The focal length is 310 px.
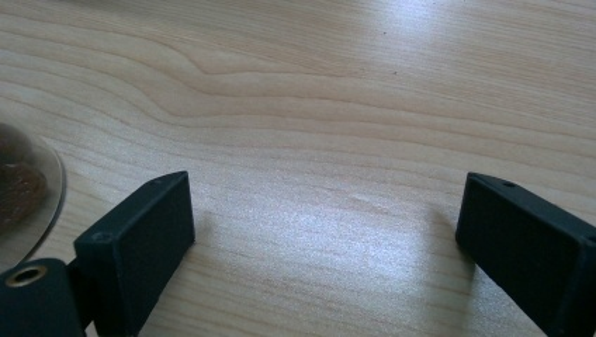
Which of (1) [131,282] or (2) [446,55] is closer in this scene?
(1) [131,282]

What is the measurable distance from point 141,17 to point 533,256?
181mm

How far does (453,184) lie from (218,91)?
0.099m

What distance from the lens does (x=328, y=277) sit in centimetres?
9.4

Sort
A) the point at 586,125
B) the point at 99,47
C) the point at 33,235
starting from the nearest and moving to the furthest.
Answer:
the point at 33,235
the point at 586,125
the point at 99,47

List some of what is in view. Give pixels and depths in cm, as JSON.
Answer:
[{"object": "jar", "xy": [27, 190], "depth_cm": 9.6}]

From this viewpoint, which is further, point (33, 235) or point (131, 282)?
point (33, 235)

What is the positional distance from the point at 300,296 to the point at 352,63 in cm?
9.9

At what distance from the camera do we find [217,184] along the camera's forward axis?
0.109 metres

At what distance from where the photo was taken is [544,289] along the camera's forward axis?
62mm

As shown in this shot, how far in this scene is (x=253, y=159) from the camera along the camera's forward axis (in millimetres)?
113

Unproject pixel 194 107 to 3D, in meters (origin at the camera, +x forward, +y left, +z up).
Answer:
(0.125, 0.042, 0.025)

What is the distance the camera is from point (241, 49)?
0.461ft

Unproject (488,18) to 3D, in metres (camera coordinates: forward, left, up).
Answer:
(0.151, -0.095, 0.074)

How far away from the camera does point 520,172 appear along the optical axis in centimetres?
11.1

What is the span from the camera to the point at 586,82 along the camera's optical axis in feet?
0.430

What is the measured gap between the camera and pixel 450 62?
13.7 centimetres

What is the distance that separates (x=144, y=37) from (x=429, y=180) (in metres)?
0.143
